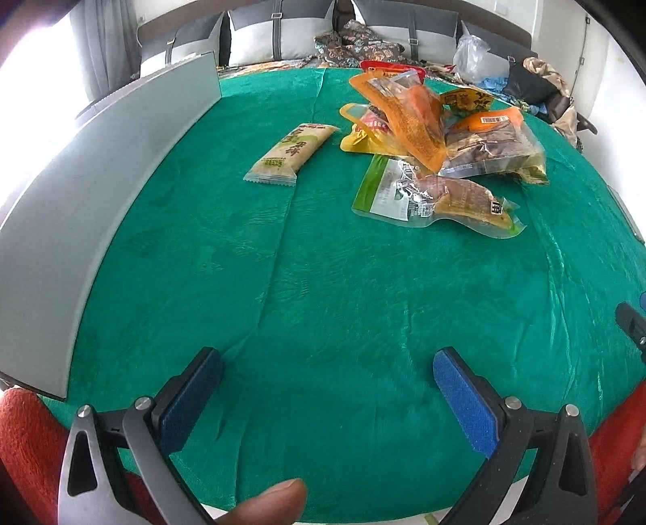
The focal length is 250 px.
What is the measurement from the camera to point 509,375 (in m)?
0.102

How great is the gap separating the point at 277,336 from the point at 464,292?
0.107 meters

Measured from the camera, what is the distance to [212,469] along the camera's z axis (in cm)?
8.3

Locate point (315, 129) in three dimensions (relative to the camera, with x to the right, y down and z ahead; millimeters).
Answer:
(-10, -141, 205)

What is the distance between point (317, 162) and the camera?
193mm

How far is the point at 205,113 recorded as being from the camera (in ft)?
0.916

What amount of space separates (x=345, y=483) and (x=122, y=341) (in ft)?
0.492

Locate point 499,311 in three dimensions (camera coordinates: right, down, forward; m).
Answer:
(0.103, 0.020, 0.121)

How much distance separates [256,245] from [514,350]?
0.550 ft

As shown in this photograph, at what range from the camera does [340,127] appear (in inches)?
8.85

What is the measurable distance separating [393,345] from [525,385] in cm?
8.7

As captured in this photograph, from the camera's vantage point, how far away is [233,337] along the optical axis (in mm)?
119

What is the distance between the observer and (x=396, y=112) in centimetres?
14.0

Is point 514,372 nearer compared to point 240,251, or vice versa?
point 514,372

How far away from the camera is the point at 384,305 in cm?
12.7

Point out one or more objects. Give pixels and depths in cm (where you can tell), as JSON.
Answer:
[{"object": "board", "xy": [101, 194]}, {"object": "table", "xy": [323, 303], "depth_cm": 12.8}]

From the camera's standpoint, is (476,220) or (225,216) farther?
(225,216)
